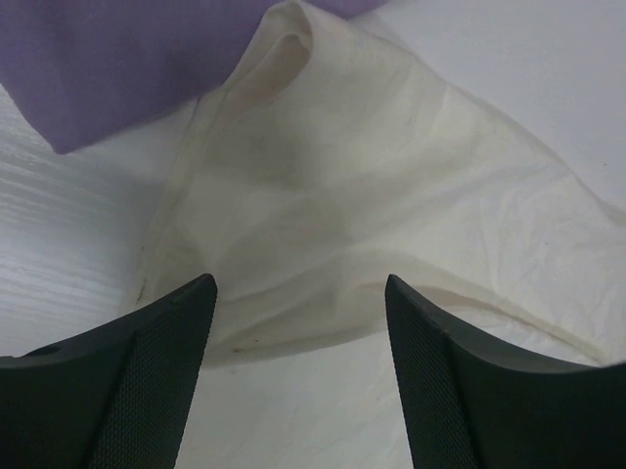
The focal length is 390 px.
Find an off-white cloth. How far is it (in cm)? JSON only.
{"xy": [337, 168], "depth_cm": 17.7}
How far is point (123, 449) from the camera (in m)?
0.082
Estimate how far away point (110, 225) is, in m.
0.150
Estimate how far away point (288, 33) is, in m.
0.135
